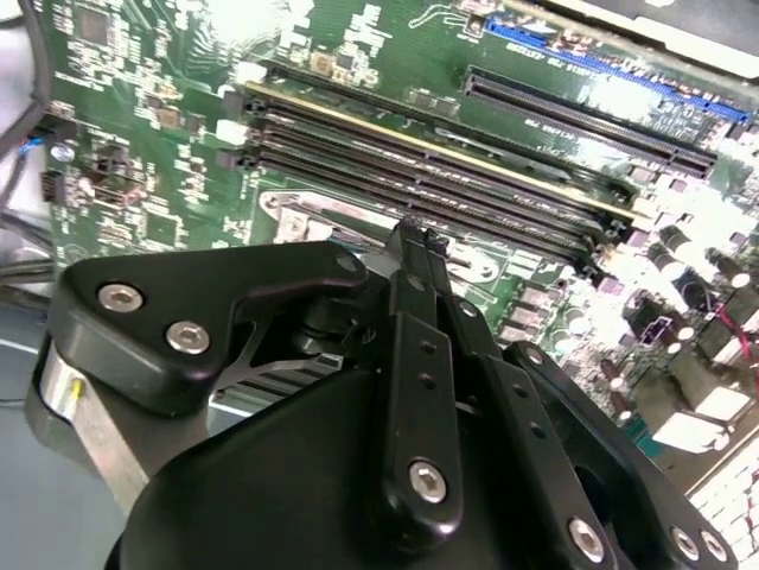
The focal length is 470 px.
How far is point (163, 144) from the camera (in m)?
0.185
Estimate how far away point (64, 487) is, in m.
0.195
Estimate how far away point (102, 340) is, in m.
0.067
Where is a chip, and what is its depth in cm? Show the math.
Pixel: (93, 24)
Edge pixels: (77, 22), (108, 30)
Size in the image = sqrt((108 - 77)^2 + (30 - 22)^2) = 32 px
Real size: about 1.1 cm
Distance = focal length * real size / size in the image = 470 * 1.1 / 32 = 16.2 cm
